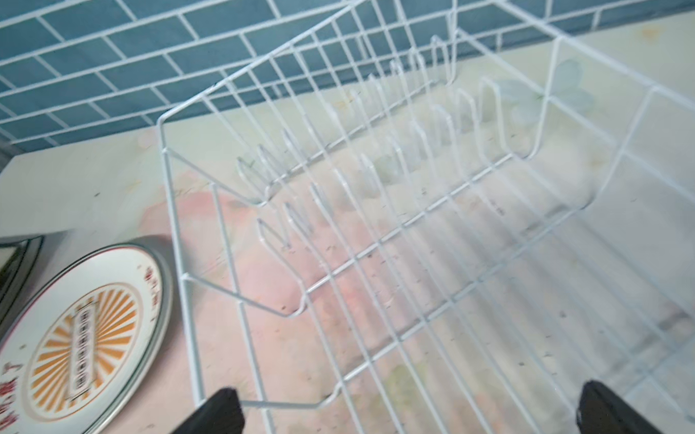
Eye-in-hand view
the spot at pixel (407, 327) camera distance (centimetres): 29.6
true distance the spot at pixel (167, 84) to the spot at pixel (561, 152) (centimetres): 58.1
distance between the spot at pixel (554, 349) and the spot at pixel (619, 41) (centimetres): 35.4
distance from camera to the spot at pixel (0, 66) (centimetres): 61.3
